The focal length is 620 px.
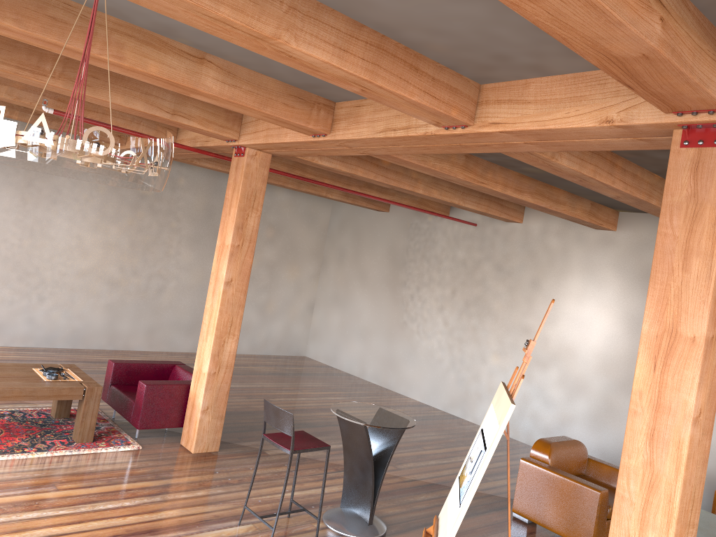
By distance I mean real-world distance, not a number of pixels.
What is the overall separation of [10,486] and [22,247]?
17.4 ft

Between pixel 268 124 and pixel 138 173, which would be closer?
pixel 138 173

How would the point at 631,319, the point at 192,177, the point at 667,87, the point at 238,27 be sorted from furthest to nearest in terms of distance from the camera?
the point at 192,177, the point at 631,319, the point at 238,27, the point at 667,87

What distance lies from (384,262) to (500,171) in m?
5.18

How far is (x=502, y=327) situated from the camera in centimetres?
935

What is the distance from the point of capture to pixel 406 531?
5170mm

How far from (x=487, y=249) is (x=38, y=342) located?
23.2 feet

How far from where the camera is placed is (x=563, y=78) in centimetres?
347

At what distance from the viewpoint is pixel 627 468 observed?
3005 mm

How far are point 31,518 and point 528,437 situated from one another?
6.51m

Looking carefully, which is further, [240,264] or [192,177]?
[192,177]

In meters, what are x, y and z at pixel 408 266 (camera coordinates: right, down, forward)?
(0.90, 0.48, 10.99)

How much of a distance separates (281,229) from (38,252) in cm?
435

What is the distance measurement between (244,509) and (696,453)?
10.7 ft

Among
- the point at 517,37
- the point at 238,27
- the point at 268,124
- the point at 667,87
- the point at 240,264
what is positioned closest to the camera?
the point at 667,87

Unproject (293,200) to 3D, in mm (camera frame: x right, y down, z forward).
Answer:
(-1279, -782, 12245)

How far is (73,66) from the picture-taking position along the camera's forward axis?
5070 millimetres

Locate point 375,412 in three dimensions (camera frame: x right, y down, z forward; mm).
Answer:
(151, 1462, 5255)

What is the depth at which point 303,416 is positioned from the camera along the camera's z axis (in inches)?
322

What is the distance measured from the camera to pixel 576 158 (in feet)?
15.5

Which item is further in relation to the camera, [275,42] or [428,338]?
[428,338]

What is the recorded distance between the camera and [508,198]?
6.88 metres

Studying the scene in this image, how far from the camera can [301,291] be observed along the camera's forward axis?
41.3 feet
